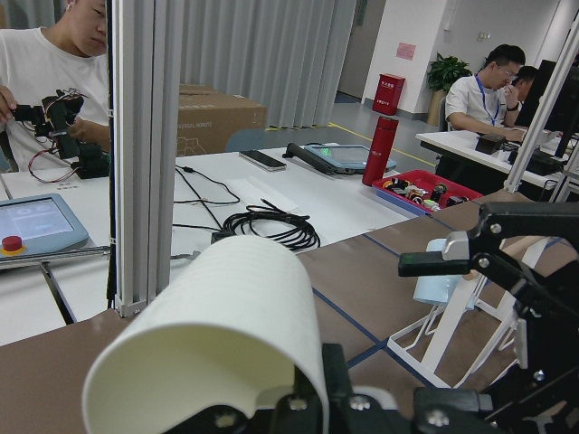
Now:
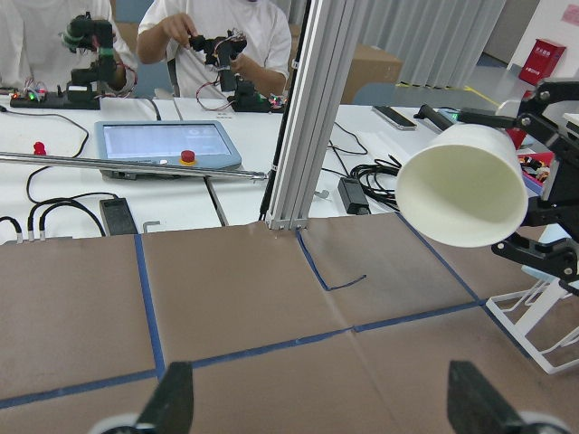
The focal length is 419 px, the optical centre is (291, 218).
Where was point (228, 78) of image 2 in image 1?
[67, 143]
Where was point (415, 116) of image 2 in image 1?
[284, 155]
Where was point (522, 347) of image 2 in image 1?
[434, 387]
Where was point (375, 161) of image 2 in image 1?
[248, 208]
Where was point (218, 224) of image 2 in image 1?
[60, 323]
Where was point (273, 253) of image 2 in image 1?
hidden
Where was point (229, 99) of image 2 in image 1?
[73, 165]
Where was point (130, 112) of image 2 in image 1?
out of view
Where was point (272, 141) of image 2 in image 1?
hidden
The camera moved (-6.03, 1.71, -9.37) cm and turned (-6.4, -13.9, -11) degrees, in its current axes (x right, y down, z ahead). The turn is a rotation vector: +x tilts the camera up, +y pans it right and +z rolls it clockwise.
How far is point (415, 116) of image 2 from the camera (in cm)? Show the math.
Match in image 1: (284, 155)
Lens distortion: small
Without the rotation = (284, 155) rotated by (6.4, 13.9, 11) degrees = (406, 113)
Parallax in x = 406 - 415 = -9 px, too small to triangulate
Estimated depth ≈ 151.3 cm
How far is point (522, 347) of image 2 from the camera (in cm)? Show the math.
Match in image 1: (434, 387)
Lens distortion: small
Without the rotation = (434, 387) rotated by (6.4, 13.9, 11) degrees = (515, 385)
Parallax in y = 385 - 347 = 38 px
Pixels from centre = 385 - 218 = 167 px
Depth = (focal length × move down - pixels from centre × move ahead) / parallax = (419 × 1.71 - 167 × (-9.37)) / 38 = (716.49 - (-1564.79)) / 38 = 2281.28 / 38 = 60.0 cm
